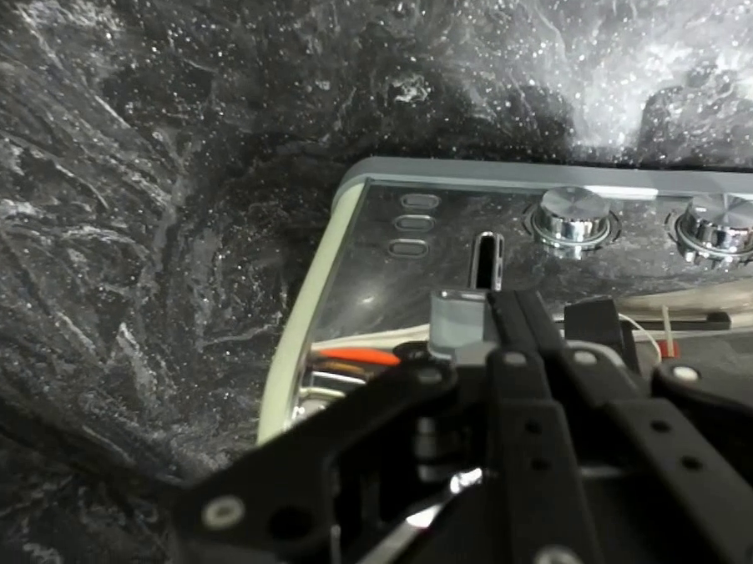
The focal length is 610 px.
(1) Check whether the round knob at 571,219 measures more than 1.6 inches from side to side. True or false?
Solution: false
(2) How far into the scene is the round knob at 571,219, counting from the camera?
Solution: about 9.6 inches
